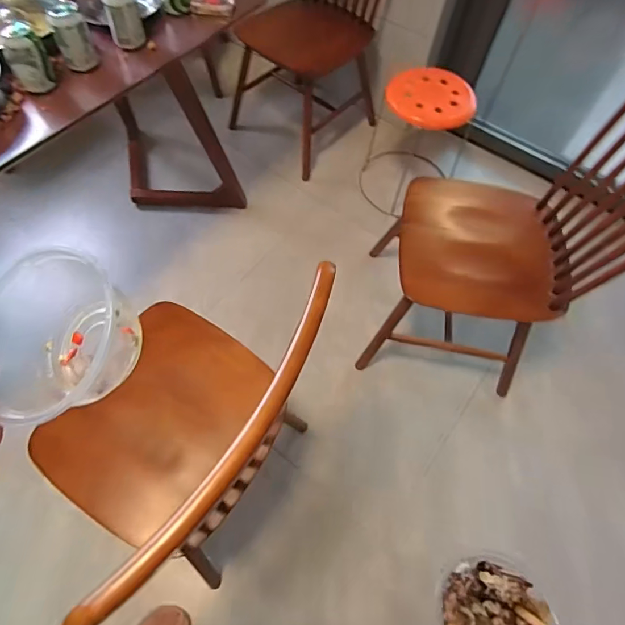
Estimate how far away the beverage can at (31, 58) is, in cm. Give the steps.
Edge pixels: (8, 22), (44, 94)
Real size ~ 15.2 cm
Apparent size = sqrt((44 - 8)**2 + (94 - 22)**2) = 80 px
Focal length ~ 460 px
Depth = focal length * real size / apparent size = 460 * 15.2 / 80 = 87.4 cm
